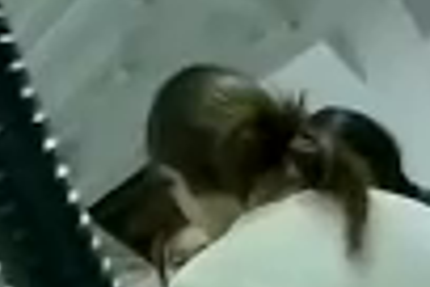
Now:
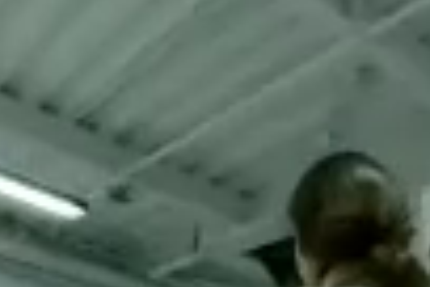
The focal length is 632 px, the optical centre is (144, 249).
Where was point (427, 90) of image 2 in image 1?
out of view
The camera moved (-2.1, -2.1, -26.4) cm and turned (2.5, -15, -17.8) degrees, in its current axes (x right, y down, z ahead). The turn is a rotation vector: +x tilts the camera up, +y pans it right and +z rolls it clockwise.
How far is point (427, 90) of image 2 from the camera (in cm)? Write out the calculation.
Same point in image 1: out of view, so can't triangulate
Estimated depth ≈ 254.0 cm
